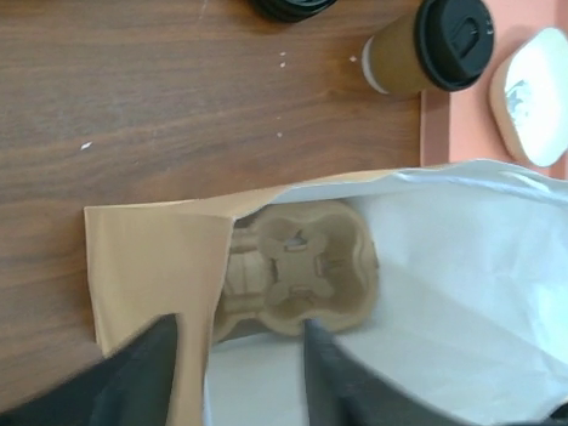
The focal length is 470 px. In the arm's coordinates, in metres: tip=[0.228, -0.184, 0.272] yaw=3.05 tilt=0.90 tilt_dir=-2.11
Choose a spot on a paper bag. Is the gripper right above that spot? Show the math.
Paper bag: at (488, 324)
Spot straight below the gripper: (95, 260)
Offset right in the image ≈ 0.203 m
Offset up in the image ≈ -0.034 m
Image right, in the arm's axes = (cos(yaw), sin(yaw)) = (cos(3.05), sin(3.05)) = (-0.996, 0.091)
Image up, in the arm's axes = (-sin(yaw), cos(yaw)) = (-0.091, -0.996)
Move = offset right × image right + offset up × image up = 0.203 × (-0.996, 0.091) + (-0.034) × (-0.091, -0.996) = (-0.199, 0.052) m
New position = tip + move = (0.228, -0.184) + (-0.199, 0.052) = (0.029, -0.132) m
Distance to move = √((-0.199)² + 0.052²) = 0.206 m
Lined up (within 0.02 m)? 0.206 ≥ 0.02, so no
